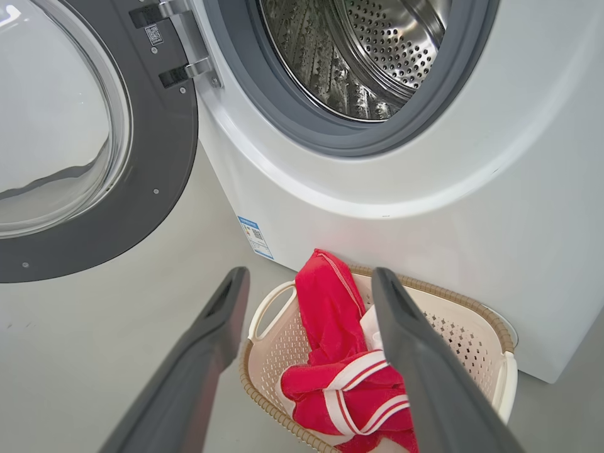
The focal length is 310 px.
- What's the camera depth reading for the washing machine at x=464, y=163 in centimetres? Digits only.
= 31.3
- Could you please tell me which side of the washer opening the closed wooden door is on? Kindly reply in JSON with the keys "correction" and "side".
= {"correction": "The door is not wooden or closed; it is a round door with a dark grey rim and a clear window, and it is open.", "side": "left"}
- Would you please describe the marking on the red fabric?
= The red fabric has white stripes on it.
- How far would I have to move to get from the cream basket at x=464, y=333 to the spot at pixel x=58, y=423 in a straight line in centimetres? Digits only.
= 73.6
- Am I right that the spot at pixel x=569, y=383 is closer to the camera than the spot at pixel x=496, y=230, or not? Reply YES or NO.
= NO
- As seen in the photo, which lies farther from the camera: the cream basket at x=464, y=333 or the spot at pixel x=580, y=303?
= cream basket at x=464, y=333
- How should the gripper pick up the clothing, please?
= Pinch a raised fold gently and lift slowly.
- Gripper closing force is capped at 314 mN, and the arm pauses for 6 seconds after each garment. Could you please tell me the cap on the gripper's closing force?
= 314 mN
